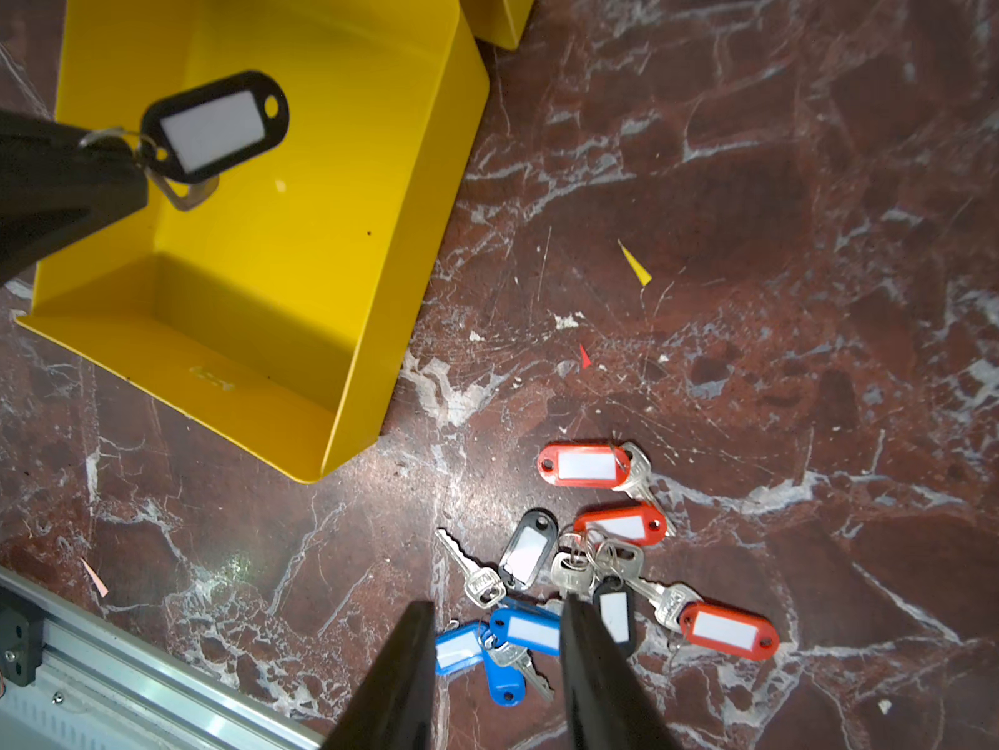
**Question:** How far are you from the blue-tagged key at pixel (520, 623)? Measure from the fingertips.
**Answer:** 170 millimetres

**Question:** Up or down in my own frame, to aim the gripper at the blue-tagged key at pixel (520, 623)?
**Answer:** down

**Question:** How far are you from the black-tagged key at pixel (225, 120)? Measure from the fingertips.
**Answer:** 137 millimetres

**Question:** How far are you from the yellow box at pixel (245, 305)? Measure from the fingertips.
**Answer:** 246 millimetres

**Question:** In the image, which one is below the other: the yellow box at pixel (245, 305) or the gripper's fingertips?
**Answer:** the gripper's fingertips

